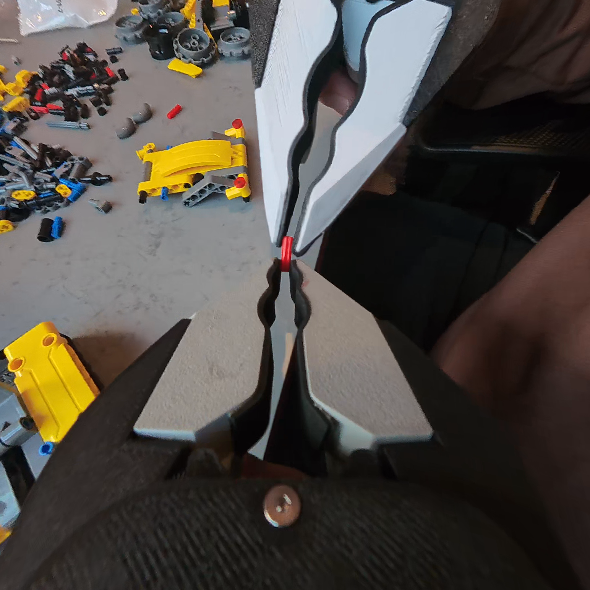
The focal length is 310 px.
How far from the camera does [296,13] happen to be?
0.119 meters

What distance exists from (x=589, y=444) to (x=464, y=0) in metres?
0.167

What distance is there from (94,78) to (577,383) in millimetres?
432

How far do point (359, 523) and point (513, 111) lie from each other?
1.015 ft

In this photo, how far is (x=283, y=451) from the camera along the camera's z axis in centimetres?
15.4

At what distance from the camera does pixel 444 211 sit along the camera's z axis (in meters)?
0.320

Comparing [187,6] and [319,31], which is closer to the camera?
[319,31]

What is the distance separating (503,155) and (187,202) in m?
0.238

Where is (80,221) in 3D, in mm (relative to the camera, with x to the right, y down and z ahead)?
(-159, -53, 220)

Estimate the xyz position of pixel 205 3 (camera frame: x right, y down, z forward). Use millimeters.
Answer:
(-95, -305, 317)

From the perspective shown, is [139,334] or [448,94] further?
[448,94]

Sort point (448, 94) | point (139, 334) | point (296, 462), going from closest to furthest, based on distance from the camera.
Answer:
point (296, 462)
point (139, 334)
point (448, 94)

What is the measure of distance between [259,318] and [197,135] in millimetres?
227

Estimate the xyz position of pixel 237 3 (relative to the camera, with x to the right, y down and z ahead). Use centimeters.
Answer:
(-5.9, -29.0, 30.2)

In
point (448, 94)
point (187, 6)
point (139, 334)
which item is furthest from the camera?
point (187, 6)

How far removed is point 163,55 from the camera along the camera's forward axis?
1.007ft

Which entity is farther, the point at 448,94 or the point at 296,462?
the point at 448,94

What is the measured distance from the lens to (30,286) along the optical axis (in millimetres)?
196

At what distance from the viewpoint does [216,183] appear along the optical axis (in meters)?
0.208

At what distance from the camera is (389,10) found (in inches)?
4.44

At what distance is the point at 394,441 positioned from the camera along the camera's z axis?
0.211 ft

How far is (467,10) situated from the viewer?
0.109 meters

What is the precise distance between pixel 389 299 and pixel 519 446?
0.494ft
